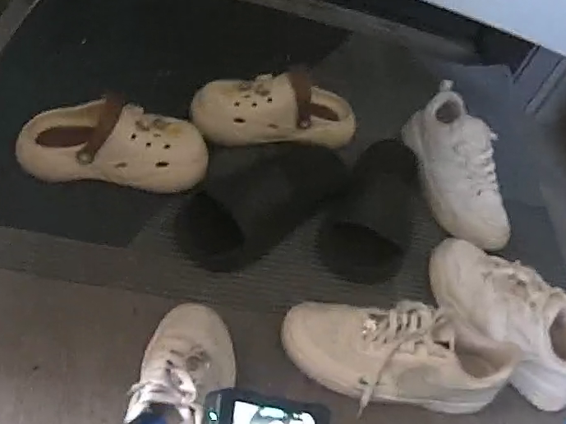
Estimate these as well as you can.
In the real world, how long is the white laced sneaker seen at <411, 353>? No need to be exact. Spell it out.
Twenty-eight centimetres.
Give me the width of the white laced sneaker seen at <411, 353>, please. No need to be exact. Spell it out.
Twelve centimetres.
Find the depth of the brown strap seen at <110, 112>. No need to be exact. Spell it out.
Sixty-nine centimetres.
Which has more distance from the camera: the dark doormat seen at <110, 26> or the white laced sneaker seen at <411, 353>?
The dark doormat.
